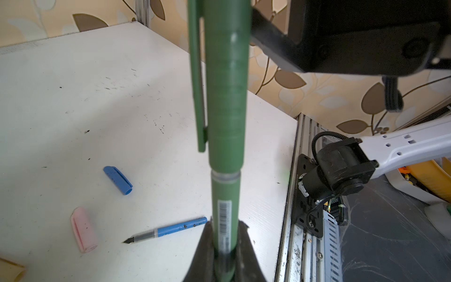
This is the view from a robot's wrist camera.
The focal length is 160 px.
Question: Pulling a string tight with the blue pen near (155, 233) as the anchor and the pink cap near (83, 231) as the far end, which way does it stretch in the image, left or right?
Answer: left

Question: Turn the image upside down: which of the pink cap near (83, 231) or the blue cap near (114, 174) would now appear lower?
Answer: the blue cap

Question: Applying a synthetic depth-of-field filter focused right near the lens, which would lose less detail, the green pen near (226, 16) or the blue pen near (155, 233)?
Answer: the green pen

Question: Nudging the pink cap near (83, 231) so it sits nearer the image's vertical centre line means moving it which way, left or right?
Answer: right

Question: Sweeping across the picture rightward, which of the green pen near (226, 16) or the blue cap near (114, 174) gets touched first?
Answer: the blue cap

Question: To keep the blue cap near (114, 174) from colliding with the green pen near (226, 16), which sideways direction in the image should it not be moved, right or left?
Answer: right

